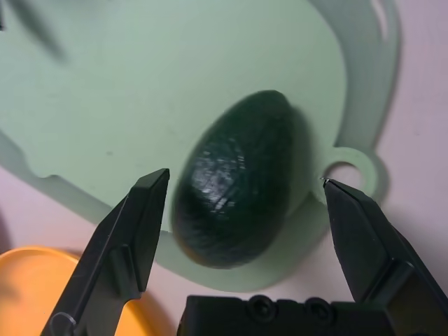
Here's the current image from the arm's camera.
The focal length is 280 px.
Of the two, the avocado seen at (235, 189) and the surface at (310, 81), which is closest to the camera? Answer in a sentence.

The avocado seen at (235, 189) is closer to the camera.

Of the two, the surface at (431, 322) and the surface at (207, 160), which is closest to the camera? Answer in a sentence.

The surface at (431, 322) is closer to the camera.

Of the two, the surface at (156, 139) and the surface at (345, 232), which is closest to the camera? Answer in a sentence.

The surface at (345, 232) is closer to the camera.

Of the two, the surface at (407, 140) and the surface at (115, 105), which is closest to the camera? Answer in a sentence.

The surface at (407, 140) is closer to the camera.

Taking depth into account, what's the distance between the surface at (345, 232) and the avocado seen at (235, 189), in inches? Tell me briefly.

approx 1.8 inches

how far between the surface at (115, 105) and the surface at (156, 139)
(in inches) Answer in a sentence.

The distance is about 1.6 inches.

